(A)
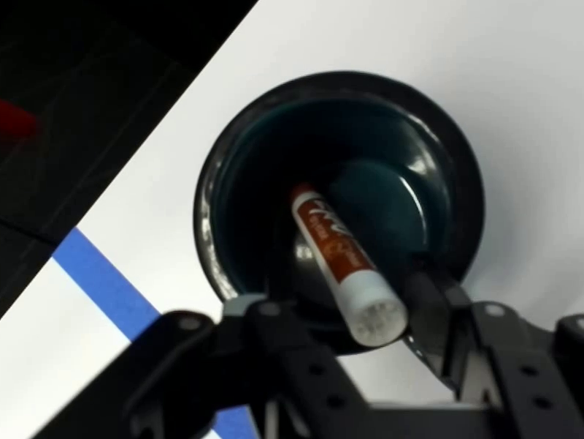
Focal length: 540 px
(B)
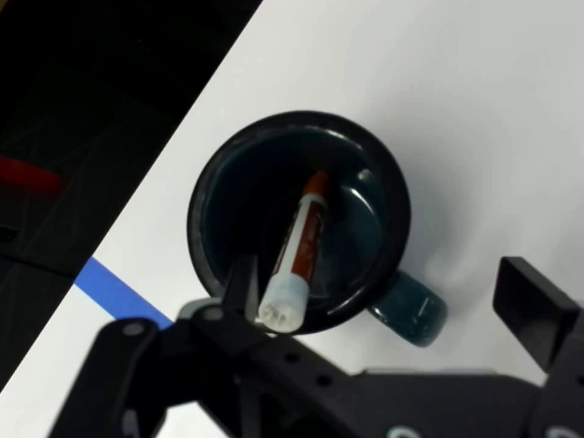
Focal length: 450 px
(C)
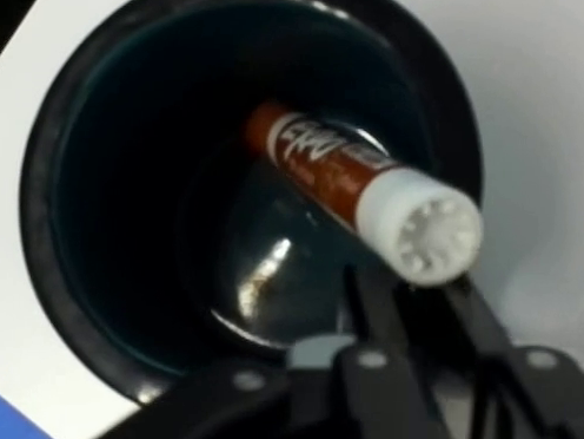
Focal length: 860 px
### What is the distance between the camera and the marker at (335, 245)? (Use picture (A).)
That's 7.5 inches.

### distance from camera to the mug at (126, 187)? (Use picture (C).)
It's roughly 9.0 inches from the lens.

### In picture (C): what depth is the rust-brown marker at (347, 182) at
Around 6.8 inches.

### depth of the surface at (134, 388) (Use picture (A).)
Approximately 3.7 inches.

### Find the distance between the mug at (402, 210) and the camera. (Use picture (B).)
Its depth is about 7.6 inches.

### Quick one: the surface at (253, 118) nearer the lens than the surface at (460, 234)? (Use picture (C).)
Nope.

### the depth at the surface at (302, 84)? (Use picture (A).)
7.9 inches from the camera.

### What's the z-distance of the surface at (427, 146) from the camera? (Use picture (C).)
About 7.4 inches.

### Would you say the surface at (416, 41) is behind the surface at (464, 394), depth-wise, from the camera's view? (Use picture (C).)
Yep.

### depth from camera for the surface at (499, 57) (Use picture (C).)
I'd estimate 10.9 inches.

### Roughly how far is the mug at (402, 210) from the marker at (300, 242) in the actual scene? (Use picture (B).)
My estimate is 1.9 inches.

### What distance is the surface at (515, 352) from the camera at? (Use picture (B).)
About 10.0 inches.

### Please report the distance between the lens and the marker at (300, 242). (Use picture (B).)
Maybe 8.0 inches.

